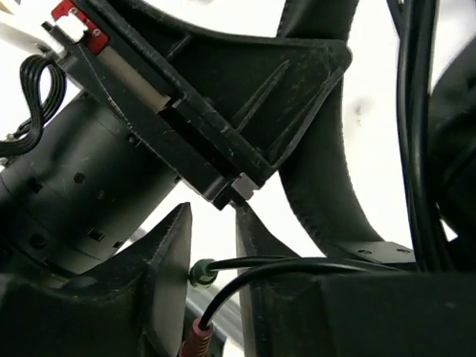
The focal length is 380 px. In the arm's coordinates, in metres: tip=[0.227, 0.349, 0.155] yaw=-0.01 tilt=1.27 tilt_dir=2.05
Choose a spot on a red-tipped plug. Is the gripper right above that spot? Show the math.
Red-tipped plug: at (193, 352)
Spot straight below the gripper: (213, 212)
Error right in the picture ≈ 0.028 m (as if seen from straight overhead; perspective puts the point's pixel left of the landing spot)
Error up in the picture ≈ -0.040 m
Picture right, in the arm's axes = (cos(yaw), sin(yaw)) = (cos(-0.01), sin(-0.01)) = (1.000, -0.010)
Picture up, in the arm's axes = (-sin(yaw), cos(yaw)) = (0.010, 1.000)
Move = error right × picture right + error up × picture up = 0.028 × (1.000, -0.010) + (-0.040) × (0.010, 1.000) = (0.028, -0.040) m
Goal = tip + move = (0.227, 0.349) + (0.028, -0.040) = (0.255, 0.309) m
Length of the move = √(0.028² + (-0.040)²) = 0.049 m
Lined up (within 0.02 m)? 0.049 ≥ 0.02, so no
